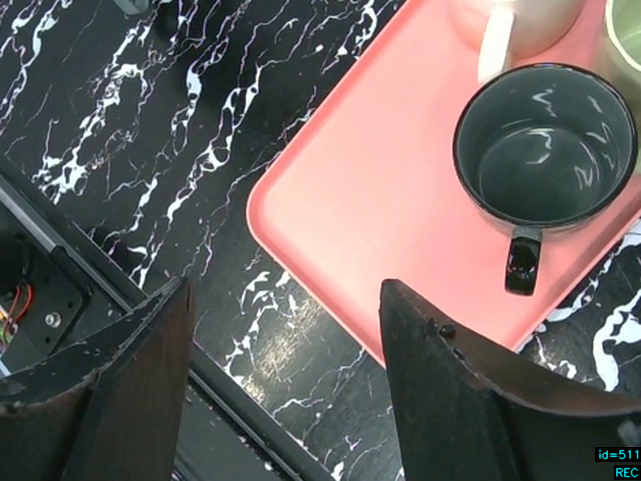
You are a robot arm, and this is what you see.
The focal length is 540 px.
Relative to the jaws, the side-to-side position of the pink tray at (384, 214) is 3 inches to the right.
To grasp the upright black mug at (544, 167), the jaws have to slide right.
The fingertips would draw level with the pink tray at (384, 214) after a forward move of 7 inches.
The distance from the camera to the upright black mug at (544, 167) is 14 inches.
